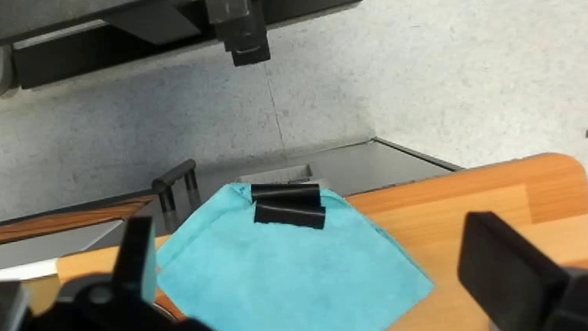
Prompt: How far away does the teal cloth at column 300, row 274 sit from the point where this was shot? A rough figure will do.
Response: About 43 cm.

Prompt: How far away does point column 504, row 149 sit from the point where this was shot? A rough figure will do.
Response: About 108 cm.

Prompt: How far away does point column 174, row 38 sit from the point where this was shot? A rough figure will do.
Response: About 93 cm.

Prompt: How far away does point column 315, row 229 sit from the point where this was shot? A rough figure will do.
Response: About 42 cm.

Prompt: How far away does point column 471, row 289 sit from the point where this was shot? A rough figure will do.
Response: About 17 cm.

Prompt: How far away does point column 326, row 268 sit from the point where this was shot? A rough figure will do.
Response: About 43 cm.

